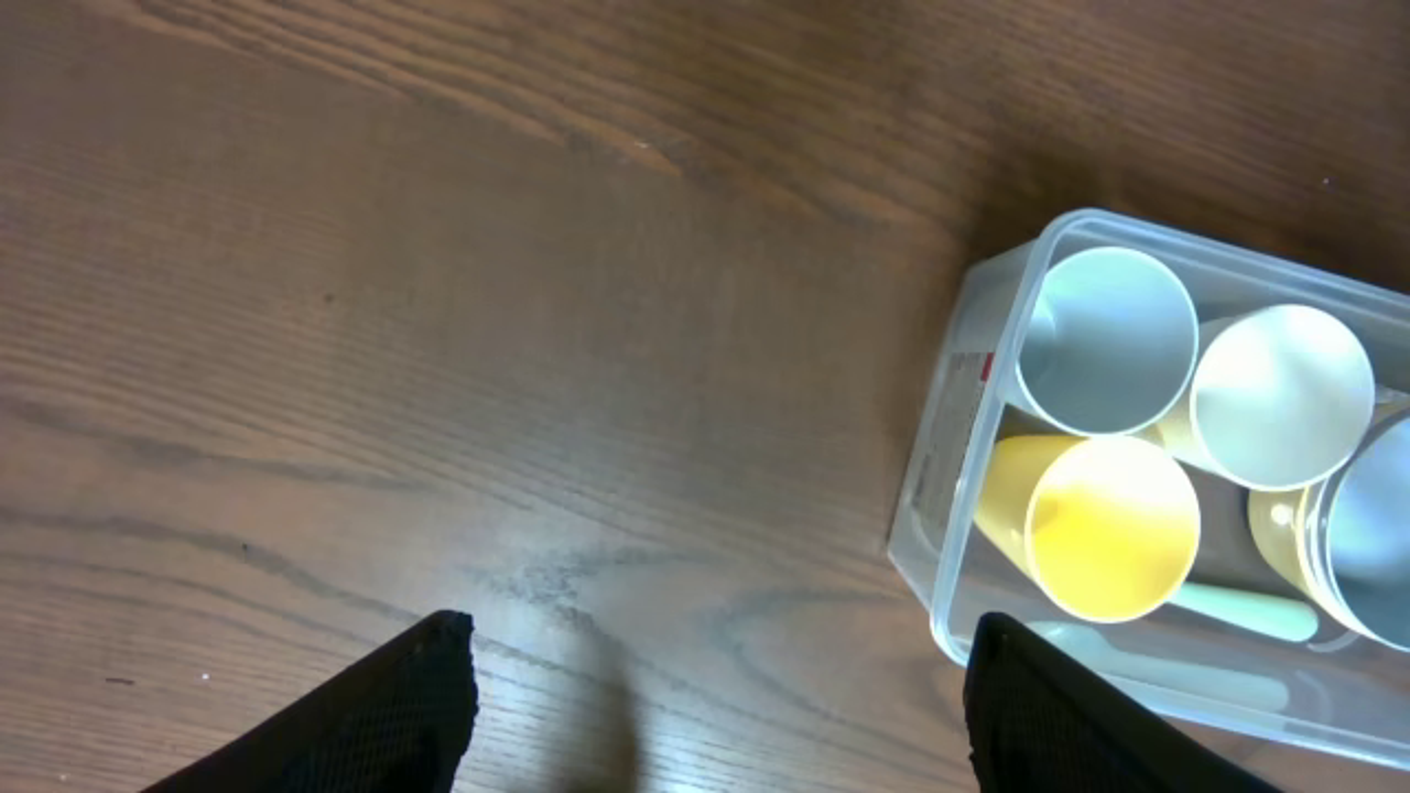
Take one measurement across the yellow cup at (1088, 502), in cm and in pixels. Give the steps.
Physical span ≈ 7.5 cm
Endpoints: (1088, 439), (1088, 620)
Span in pixels = 620 - 439 = 181 px
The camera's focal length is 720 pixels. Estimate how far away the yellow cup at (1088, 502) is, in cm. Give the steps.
Distance = focal length · physical span / span in pixels = 720 · 7.5 / 181 = 29.8 cm
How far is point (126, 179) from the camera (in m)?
0.334
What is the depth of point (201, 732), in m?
0.358
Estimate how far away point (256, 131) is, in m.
0.337
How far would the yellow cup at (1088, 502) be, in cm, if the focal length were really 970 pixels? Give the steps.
Distance = focal length · physical span / span in pixels = 970 · 7.5 / 181 = 40.2 cm
